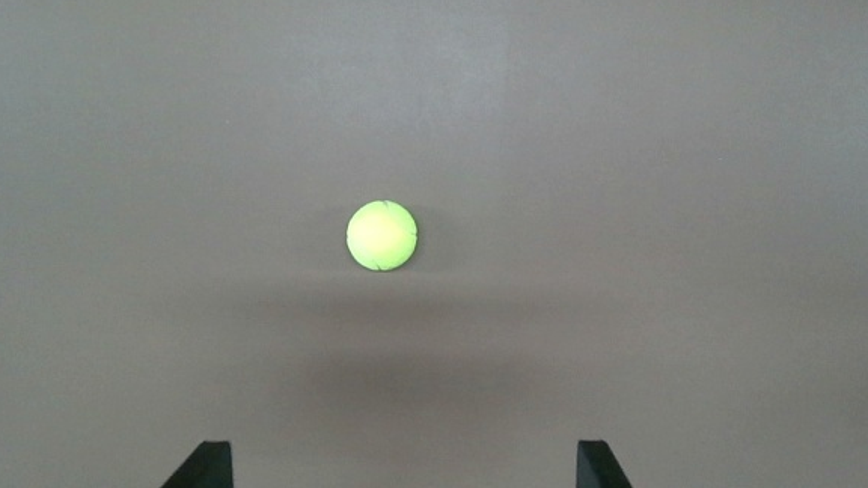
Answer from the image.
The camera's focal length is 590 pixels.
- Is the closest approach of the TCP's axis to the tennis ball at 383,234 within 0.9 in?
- no
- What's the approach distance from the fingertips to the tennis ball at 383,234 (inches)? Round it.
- The remaining forward travel before the fingers are even with the tennis ball at 383,234 is 15 in.
